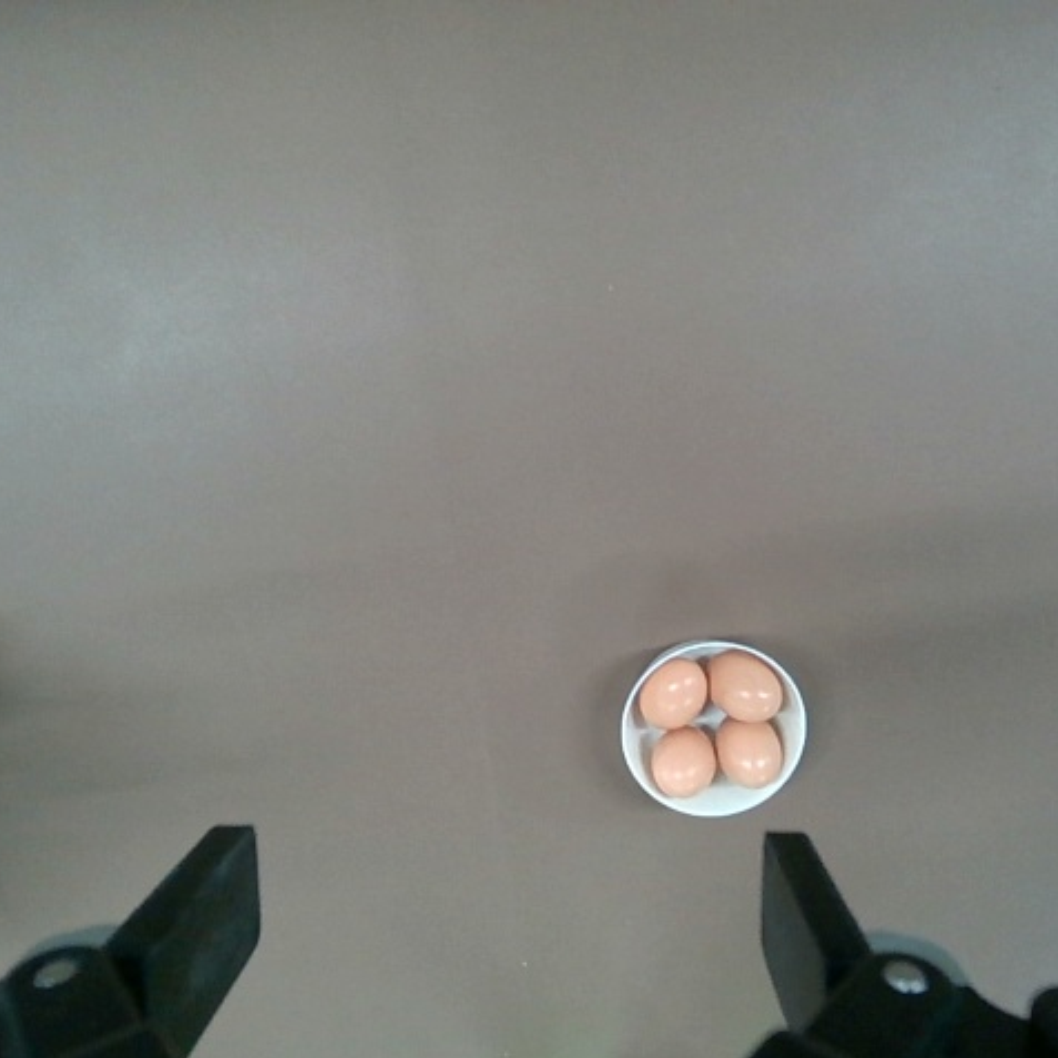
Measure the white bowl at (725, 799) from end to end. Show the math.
Real size ≈ 11.9 cm
Endpoints: (621, 729), (805, 729)
Apparent size = 805 − 621 = 184 px
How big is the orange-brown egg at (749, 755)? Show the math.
Real size ≈ 3.9 cm
Endpoints: (749, 723), (749, 785)
Apparent size = 785 − 723 = 62 px
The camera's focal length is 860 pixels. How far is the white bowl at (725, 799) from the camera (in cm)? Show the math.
Distance from the camera = focal length × real size ÷ apparent size = 860 × 11.9 ÷ 184 = 55.6 cm
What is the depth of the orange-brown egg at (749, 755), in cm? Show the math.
Distance from the camera = focal length × real size ÷ apparent size = 860 × 3.9 ÷ 62 = 54.1 cm
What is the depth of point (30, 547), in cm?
57.1
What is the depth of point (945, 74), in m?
0.521
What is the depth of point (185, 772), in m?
0.599
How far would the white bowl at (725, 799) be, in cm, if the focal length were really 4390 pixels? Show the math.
Distance from the camera = focal length × real size ÷ apparent size = 4390 × 11.9 ÷ 184 = 283.9 cm
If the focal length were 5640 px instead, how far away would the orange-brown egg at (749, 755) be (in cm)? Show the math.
Distance from the camera = focal length × real size ÷ apparent size = 5640 × 3.9 ÷ 62 = 354.8 cm
